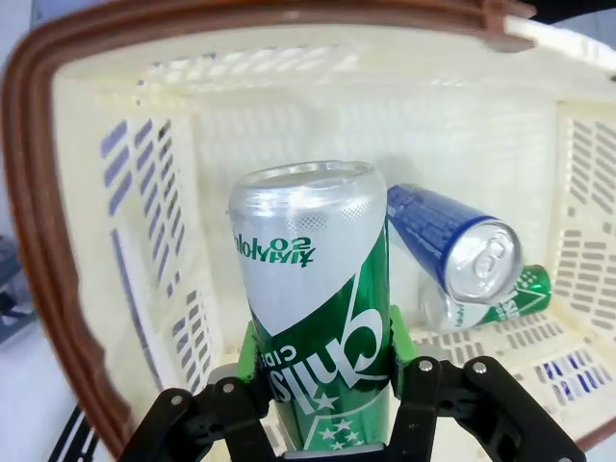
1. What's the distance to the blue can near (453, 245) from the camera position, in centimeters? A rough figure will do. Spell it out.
seventeen centimetres
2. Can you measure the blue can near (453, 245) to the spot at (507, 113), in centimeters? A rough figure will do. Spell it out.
twenty centimetres
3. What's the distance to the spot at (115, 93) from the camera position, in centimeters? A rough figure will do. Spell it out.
twelve centimetres
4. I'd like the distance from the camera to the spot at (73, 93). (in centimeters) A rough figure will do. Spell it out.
nine centimetres
